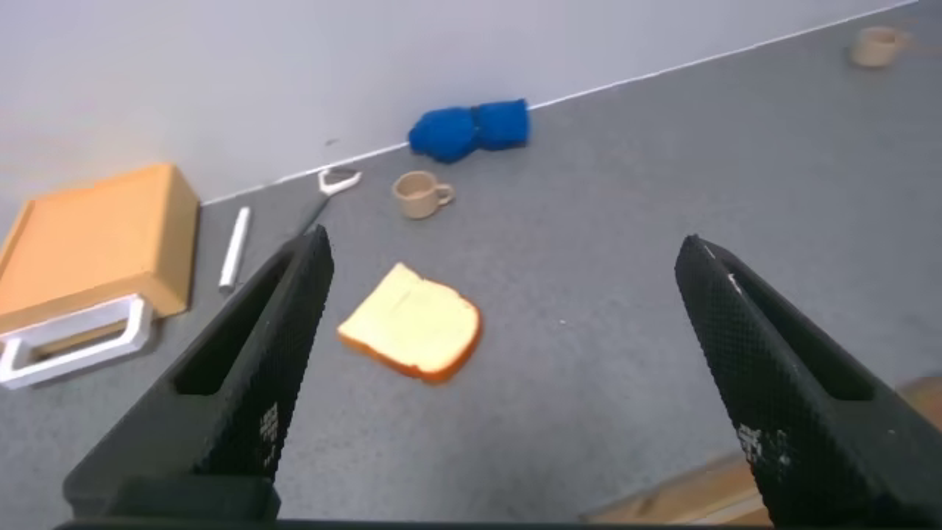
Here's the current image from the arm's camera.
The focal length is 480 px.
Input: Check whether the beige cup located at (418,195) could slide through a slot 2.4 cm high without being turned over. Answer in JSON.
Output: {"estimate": false}
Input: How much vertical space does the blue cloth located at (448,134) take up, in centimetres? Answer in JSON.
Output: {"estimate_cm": 5.5}
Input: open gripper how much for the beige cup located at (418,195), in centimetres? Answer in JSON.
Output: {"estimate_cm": 5.6}
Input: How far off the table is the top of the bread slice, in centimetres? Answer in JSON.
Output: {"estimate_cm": 2.0}
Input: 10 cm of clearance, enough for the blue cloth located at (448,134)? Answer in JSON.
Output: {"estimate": true}
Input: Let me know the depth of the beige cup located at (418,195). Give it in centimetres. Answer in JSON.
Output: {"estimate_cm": 62.6}
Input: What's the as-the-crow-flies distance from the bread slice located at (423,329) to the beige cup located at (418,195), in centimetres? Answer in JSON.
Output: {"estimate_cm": 21.1}
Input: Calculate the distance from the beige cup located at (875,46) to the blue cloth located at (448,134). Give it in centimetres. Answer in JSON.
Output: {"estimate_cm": 64.3}
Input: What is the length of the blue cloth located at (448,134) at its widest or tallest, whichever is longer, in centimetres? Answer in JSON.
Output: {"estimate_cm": 17.1}
